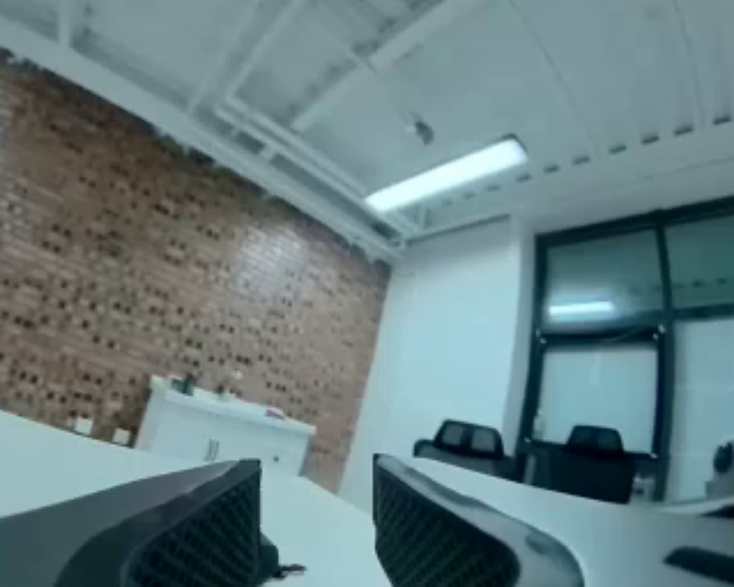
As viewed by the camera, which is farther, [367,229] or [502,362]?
[367,229]

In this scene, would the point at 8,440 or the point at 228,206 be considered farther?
the point at 228,206

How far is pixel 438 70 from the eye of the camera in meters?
1.875

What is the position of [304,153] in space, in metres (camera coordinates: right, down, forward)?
(-0.450, -1.059, 2.476)

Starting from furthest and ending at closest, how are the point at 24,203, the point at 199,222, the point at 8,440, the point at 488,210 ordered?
1. the point at 488,210
2. the point at 199,222
3. the point at 24,203
4. the point at 8,440

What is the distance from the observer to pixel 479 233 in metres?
2.933

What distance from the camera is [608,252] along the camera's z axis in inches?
96.02

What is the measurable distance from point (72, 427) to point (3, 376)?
506 mm

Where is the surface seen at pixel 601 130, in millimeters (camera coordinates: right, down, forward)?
(1564, -1052, 1990)

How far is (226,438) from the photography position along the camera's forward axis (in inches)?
70.69

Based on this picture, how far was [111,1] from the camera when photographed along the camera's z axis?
4.884ft

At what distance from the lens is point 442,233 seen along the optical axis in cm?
324.2

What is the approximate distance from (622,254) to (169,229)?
325.5cm

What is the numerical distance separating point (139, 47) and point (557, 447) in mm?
4045

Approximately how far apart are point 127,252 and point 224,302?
74.9 cm

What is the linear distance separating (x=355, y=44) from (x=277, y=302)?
1.874 m

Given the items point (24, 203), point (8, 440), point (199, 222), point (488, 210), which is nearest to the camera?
point (8, 440)

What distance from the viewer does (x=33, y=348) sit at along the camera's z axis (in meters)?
1.466

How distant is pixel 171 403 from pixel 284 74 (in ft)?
7.165

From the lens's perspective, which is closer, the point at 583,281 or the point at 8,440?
the point at 8,440

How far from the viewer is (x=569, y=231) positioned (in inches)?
106.55

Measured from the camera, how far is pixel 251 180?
2580 mm

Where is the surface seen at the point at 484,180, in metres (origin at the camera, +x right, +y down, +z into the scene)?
(0.975, -0.919, 2.770)
